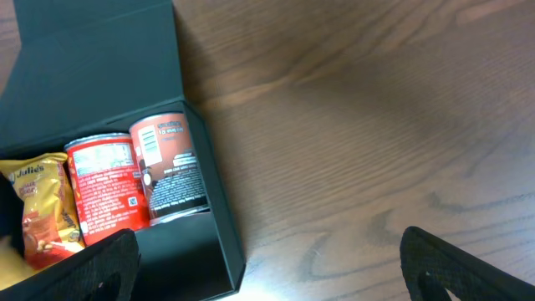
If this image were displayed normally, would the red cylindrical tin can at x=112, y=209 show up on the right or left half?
left
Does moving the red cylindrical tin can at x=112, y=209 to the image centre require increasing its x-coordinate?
yes
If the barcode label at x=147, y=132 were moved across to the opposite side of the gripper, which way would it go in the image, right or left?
right
